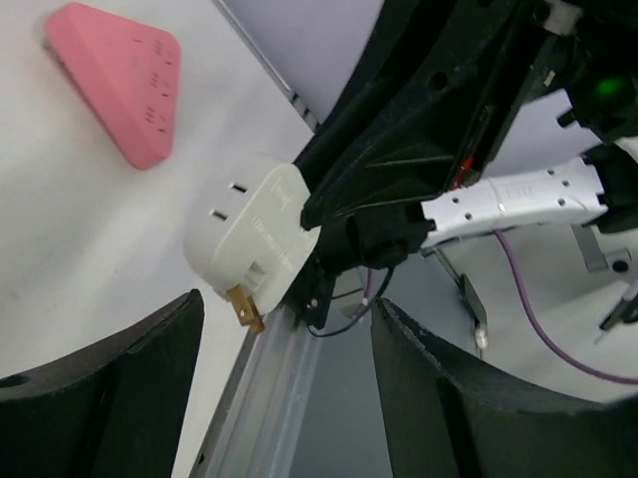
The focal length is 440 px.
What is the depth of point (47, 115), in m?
0.341
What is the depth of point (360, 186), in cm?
19.3
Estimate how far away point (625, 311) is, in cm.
58.2
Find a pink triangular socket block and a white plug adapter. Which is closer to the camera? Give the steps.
Pink triangular socket block: at (121, 62), depth ≈ 35.9 cm
White plug adapter: at (245, 237), depth ≈ 15.8 cm
Comparison: 15.8 < 35.9
Closer: white plug adapter
